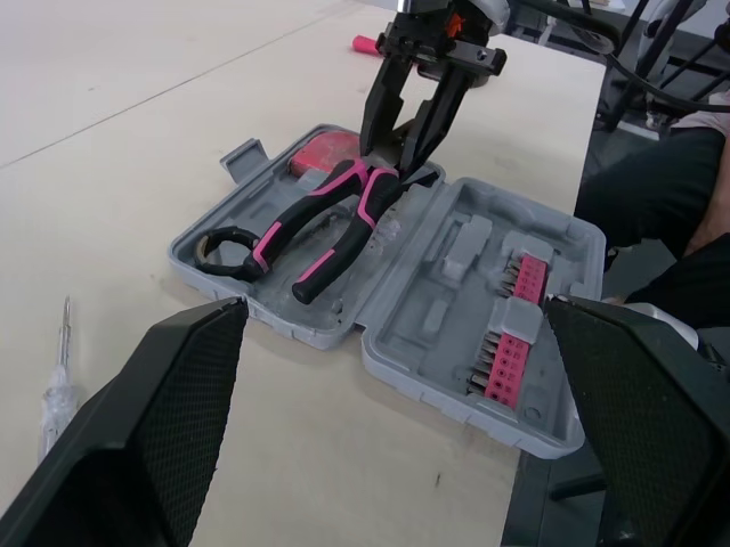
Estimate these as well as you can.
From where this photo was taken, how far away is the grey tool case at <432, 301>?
0.274 m.
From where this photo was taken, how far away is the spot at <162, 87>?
0.428 m.
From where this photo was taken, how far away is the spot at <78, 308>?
0.247 m.
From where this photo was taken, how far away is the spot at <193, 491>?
0.074 m.
